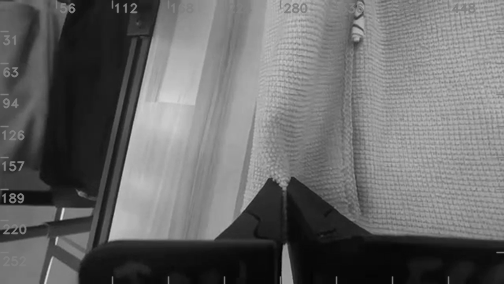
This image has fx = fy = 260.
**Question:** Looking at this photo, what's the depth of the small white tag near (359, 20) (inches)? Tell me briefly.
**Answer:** 4.8 inches or so.

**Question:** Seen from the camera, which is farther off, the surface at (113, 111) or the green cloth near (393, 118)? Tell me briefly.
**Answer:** The surface at (113, 111) is the farther one.

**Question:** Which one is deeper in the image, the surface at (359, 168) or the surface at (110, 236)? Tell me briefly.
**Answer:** My answer is the surface at (110, 236).

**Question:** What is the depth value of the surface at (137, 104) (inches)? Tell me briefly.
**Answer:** The camera is 7.5 inches from the surface at (137, 104).

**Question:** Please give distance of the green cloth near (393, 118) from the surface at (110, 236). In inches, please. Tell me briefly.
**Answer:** ~7.8 inches

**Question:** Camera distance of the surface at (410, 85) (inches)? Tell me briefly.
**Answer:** It's about 4.5 inches away.

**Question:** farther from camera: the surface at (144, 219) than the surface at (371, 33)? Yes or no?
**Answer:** yes

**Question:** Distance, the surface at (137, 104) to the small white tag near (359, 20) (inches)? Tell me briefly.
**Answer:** Close to 6.1 inches.

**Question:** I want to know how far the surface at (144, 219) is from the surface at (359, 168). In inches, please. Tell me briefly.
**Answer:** I get 5.6 inches.

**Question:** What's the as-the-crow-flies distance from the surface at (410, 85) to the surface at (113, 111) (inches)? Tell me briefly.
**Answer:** roughly 8.0 inches

